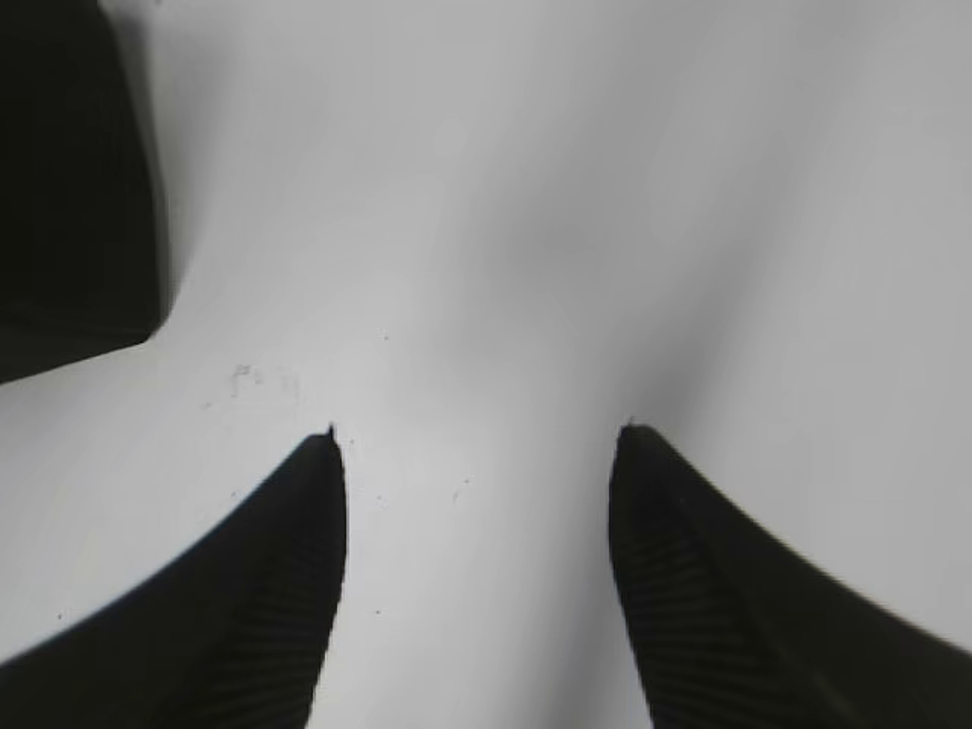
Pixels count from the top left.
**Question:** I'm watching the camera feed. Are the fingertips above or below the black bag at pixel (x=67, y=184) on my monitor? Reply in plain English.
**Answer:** The fingertips appear below the black bag at pixel (x=67, y=184) in the 2D image.

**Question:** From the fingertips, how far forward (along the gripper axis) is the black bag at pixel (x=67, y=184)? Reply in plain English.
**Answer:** The approach depth from the fingertips to the black bag at pixel (x=67, y=184) is about 0.18 m.

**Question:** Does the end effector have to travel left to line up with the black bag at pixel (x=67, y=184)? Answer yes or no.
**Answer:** yes

